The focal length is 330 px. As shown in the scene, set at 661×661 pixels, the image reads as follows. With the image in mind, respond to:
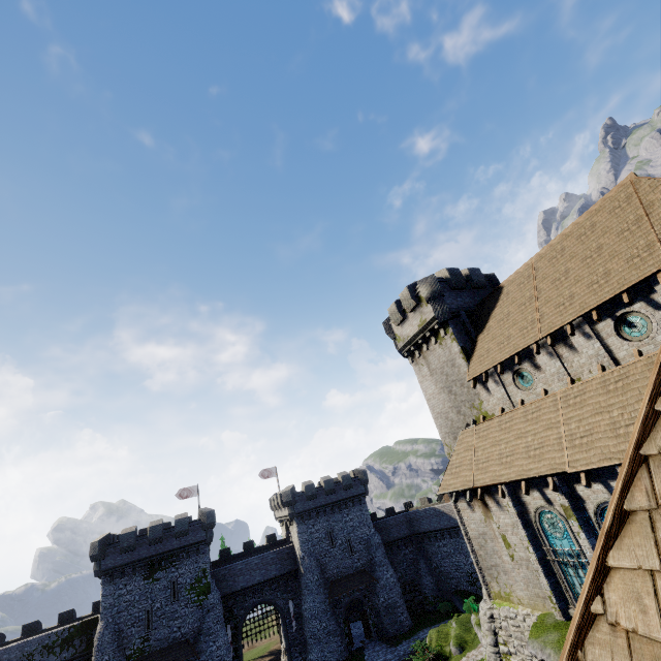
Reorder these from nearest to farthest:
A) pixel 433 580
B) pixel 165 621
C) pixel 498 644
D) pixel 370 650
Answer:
pixel 498 644 → pixel 165 621 → pixel 370 650 → pixel 433 580

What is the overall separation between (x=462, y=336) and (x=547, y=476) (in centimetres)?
1125

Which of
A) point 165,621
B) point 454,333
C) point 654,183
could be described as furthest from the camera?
point 165,621

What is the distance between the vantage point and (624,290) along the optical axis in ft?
45.5

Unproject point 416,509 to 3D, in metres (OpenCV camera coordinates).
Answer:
(11.90, 24.72, 45.59)

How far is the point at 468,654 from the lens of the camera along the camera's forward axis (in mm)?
24625

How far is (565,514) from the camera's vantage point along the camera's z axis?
45.6ft

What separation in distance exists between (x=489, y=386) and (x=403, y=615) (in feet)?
110

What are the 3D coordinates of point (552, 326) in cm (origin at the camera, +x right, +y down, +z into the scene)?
(1134, -19, 1692)

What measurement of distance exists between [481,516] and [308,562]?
27.7 m

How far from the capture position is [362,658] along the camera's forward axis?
110 feet

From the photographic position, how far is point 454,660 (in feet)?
80.7

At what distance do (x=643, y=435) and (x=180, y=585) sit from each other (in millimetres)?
44505

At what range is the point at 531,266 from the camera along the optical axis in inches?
823

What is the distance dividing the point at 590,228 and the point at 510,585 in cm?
1909

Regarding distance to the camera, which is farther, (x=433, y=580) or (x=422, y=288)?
(x=433, y=580)

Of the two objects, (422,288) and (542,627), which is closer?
(542,627)

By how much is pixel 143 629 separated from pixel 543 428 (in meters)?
40.4

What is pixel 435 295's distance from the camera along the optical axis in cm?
2470

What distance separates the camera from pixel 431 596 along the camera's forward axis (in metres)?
40.6

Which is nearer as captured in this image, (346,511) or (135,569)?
(135,569)

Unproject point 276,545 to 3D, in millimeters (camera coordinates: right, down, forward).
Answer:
(-7188, 28547, 43812)

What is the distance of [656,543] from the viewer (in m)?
2.06
